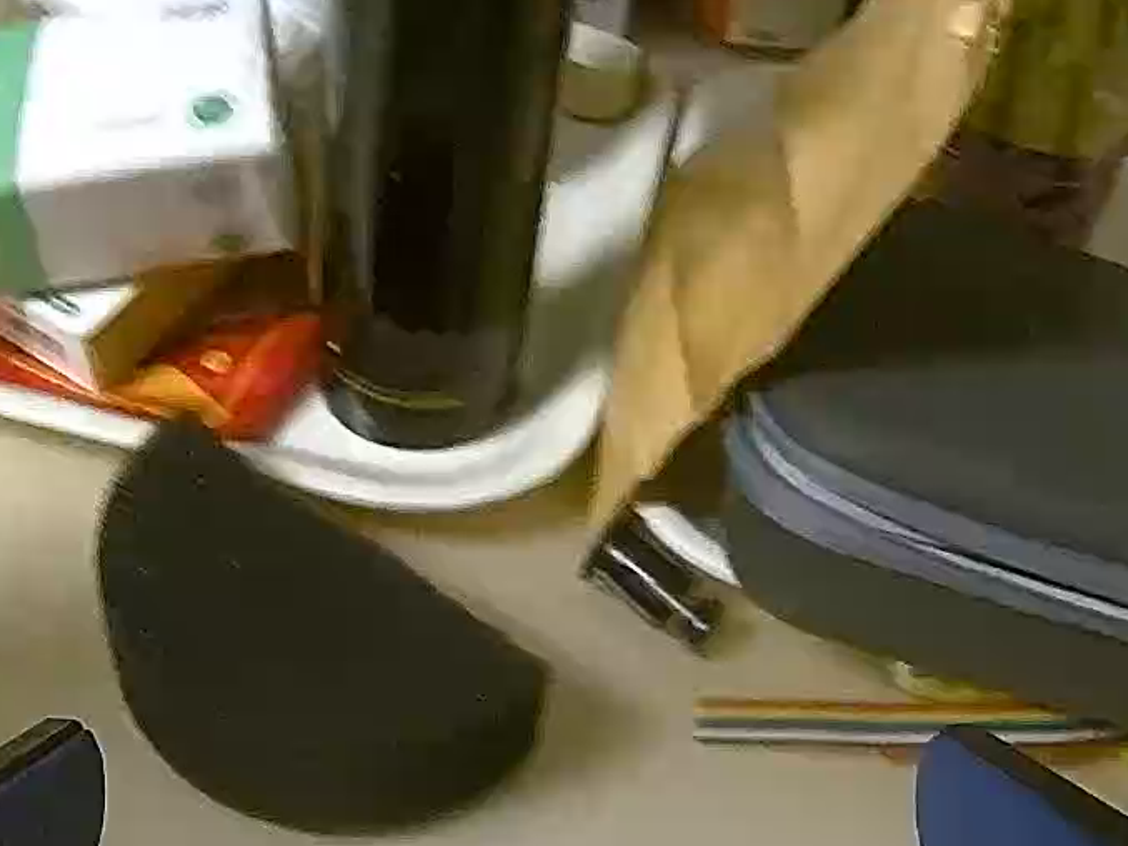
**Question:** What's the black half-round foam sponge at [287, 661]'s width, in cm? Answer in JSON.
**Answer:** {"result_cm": 7.6}

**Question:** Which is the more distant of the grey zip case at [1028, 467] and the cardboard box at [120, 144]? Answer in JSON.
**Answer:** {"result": "cardboard box"}

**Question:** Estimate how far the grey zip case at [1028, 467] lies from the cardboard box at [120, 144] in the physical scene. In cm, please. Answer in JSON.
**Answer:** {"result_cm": 26.0}

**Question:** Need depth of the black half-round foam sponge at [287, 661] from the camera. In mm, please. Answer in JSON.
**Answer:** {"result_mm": 291}

